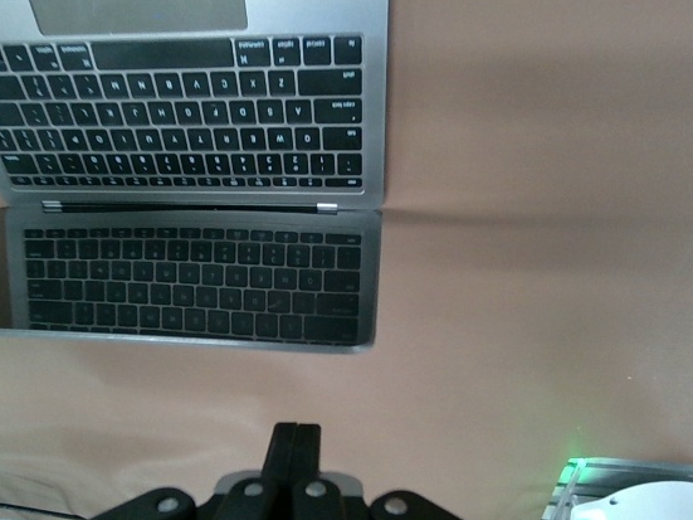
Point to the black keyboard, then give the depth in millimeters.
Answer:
(171, 110), 329 millimeters

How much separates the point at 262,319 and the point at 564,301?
27.0 cm

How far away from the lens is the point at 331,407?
0.50 m

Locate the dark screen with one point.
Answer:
[190, 280]

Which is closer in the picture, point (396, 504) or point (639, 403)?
point (396, 504)

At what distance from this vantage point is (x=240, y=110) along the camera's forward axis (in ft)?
1.07

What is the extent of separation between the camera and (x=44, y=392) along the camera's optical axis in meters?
0.52

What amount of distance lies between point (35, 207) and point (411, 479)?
0.47m

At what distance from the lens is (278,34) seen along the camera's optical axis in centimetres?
29.9

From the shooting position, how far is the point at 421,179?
354mm

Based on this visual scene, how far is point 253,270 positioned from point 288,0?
0.16 meters

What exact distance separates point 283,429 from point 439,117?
0.25 m

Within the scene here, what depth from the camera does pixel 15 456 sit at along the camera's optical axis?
60.1 centimetres

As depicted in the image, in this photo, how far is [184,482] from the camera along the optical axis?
23.59 inches

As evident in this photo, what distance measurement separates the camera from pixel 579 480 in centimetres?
53.3

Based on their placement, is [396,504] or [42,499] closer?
[396,504]

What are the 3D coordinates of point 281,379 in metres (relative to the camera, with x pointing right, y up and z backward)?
(-0.065, -0.119, -0.480)

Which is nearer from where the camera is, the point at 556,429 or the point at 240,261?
the point at 240,261

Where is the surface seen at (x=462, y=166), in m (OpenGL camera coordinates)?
(0.081, 0.065, -0.346)
